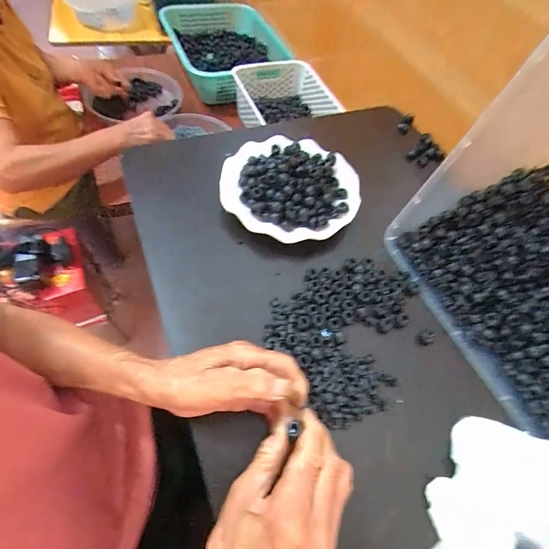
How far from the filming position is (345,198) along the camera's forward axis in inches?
16.60

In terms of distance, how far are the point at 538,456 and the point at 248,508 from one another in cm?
26.9

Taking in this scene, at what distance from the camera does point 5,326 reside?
12.42 inches

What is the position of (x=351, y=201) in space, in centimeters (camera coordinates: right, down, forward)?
(10.3, -9.7, 42.2)

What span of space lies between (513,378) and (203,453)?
32.1 centimetres

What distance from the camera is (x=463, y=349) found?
35.2 cm

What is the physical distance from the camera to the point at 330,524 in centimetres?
20.9

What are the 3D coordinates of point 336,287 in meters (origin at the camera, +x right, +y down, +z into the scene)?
(0.072, 0.015, 0.365)

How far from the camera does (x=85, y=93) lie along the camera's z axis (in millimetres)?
808

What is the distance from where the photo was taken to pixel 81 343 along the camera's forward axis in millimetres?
308

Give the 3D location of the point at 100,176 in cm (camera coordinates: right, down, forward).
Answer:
(-38.4, -21.5, 69.7)

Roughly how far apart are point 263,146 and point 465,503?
46.7 centimetres

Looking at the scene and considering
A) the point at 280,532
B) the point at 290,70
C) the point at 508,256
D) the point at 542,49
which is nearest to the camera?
the point at 280,532

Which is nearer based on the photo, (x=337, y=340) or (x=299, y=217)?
(x=337, y=340)

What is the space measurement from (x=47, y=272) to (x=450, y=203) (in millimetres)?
852

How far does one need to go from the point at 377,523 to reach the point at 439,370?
15.7 centimetres

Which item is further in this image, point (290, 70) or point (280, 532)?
point (290, 70)

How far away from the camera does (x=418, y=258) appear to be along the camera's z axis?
15.45 inches

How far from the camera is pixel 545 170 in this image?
0.354m

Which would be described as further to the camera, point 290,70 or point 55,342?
point 290,70

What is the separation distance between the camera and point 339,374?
1.048 ft

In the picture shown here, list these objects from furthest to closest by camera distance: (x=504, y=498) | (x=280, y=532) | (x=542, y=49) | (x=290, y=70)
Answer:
(x=290, y=70) → (x=504, y=498) → (x=542, y=49) → (x=280, y=532)

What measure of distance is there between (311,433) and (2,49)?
927mm
